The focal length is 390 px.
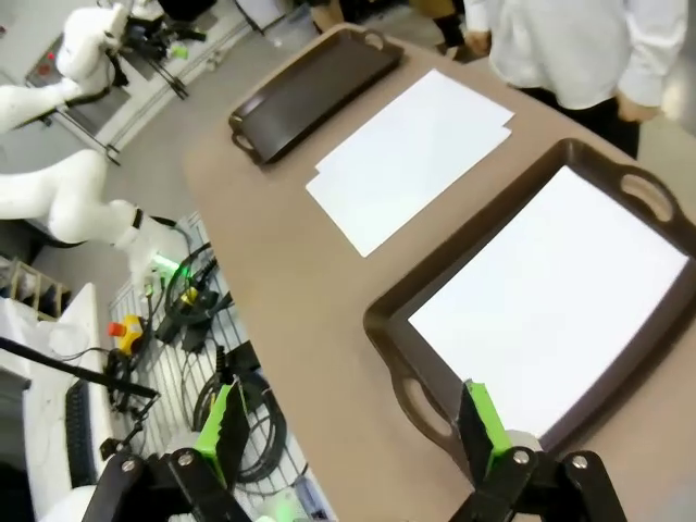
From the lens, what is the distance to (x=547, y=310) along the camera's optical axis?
0.404 meters

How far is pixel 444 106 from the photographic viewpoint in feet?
2.050

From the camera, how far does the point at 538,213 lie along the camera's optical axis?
0.458 m

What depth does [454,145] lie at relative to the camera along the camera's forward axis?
0.578 meters

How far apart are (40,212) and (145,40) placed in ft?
1.469

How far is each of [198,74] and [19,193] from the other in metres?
3.602

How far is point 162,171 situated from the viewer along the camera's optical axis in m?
2.994

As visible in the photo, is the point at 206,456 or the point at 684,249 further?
the point at 684,249

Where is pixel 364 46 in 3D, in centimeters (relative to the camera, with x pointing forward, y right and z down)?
(82.6, 3.6, -52.9)

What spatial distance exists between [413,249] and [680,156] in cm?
153.8

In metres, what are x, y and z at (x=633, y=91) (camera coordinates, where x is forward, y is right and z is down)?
(0.505, 0.495, -0.311)

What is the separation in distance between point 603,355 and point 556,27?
0.546 metres

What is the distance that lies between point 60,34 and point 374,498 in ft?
14.682

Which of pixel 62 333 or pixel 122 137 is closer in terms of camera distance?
pixel 62 333

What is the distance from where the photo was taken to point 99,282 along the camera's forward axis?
2770mm

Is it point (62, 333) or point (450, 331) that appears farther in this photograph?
point (62, 333)

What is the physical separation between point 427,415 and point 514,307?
159 millimetres

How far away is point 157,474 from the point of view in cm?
8.8

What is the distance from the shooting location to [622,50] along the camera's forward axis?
0.479 metres

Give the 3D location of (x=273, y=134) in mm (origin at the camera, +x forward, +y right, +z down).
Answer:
(815, -166, -297)

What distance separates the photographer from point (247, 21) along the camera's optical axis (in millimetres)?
3398

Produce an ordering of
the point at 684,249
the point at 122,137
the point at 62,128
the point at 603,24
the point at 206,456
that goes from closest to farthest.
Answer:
the point at 206,456
the point at 684,249
the point at 603,24
the point at 62,128
the point at 122,137

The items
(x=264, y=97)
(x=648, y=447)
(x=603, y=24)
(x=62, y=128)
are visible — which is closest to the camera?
(x=648, y=447)
